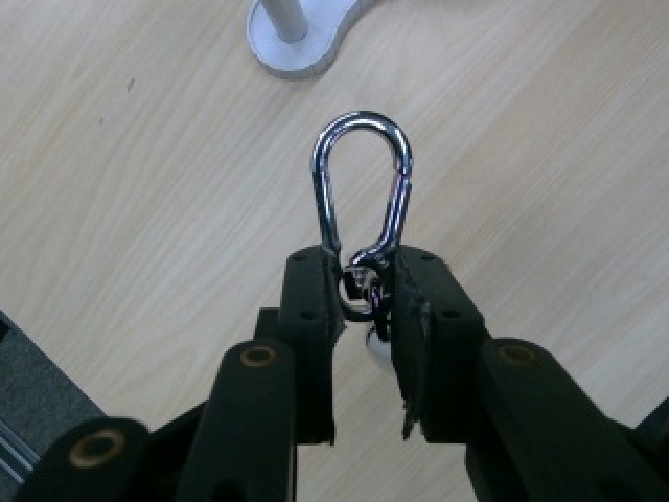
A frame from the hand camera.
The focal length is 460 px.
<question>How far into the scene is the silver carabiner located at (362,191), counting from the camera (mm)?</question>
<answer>~295 millimeters</answer>
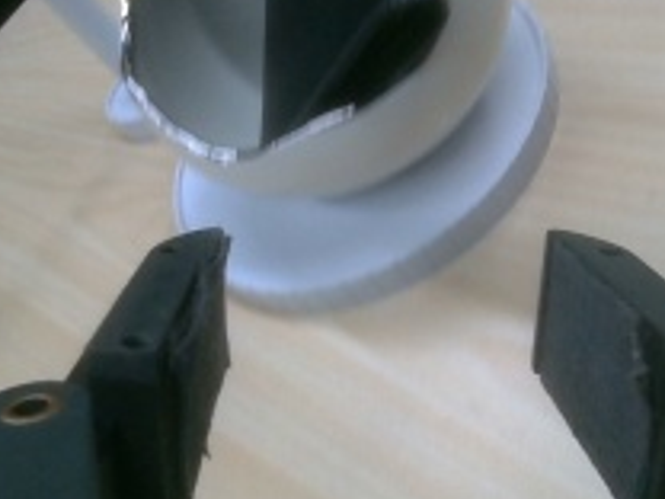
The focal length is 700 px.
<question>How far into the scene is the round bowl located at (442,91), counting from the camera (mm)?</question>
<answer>~209 millimeters</answer>
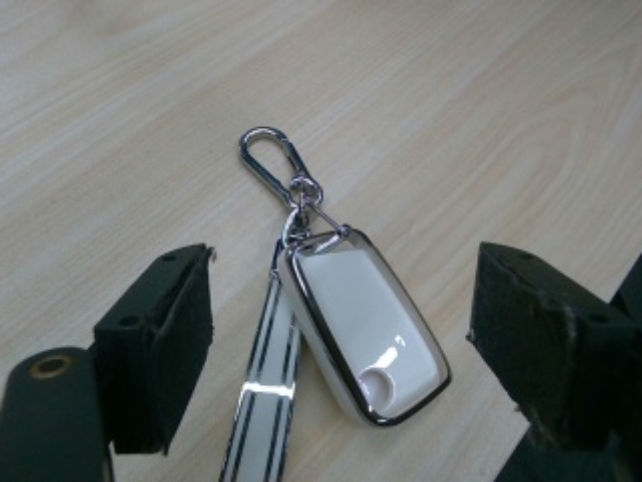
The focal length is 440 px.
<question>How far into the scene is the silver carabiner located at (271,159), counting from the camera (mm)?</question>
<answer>~185 millimeters</answer>
